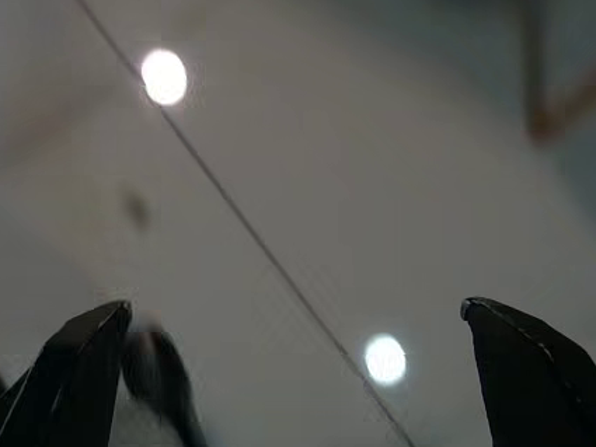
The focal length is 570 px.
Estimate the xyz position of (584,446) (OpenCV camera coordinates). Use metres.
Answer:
(0.038, 0.030, 0.078)

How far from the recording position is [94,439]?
0.288 feet

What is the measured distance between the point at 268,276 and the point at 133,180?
20.4 cm

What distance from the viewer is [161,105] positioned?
69.3cm

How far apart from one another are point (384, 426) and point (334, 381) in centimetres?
7.6

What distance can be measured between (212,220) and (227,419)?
231mm

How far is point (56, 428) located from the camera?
73mm

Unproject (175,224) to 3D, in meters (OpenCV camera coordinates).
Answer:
(-0.148, 0.001, 0.673)

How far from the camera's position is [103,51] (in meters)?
0.727

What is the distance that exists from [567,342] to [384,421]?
598 millimetres

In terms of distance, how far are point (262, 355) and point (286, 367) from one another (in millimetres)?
31

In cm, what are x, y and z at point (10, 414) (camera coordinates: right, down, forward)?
(-4.0, 2.6, 7.4)

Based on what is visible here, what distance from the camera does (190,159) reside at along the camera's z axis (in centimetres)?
69.5

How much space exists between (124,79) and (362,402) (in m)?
0.495

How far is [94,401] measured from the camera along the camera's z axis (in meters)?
0.088

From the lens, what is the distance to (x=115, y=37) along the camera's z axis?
70.9 cm

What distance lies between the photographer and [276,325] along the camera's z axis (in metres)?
0.652

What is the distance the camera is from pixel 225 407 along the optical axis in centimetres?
63.7
